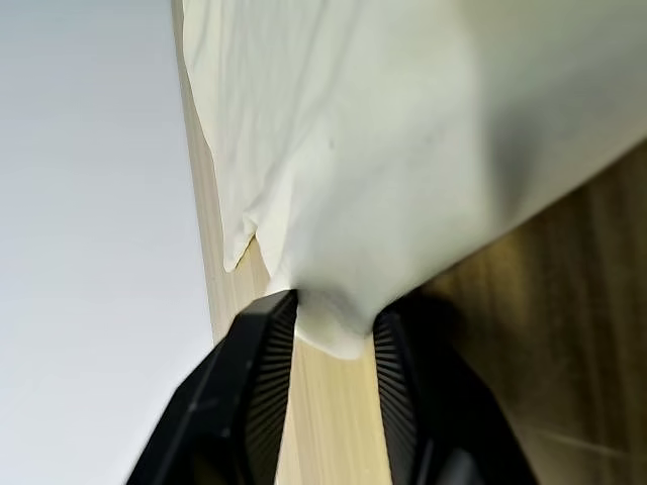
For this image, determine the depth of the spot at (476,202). 0.063 metres
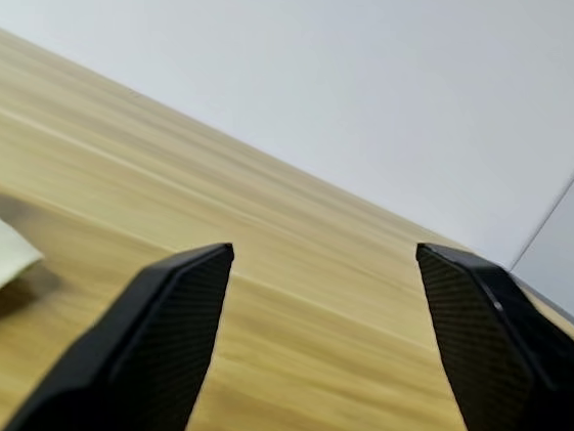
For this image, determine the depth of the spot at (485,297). 0.062 metres
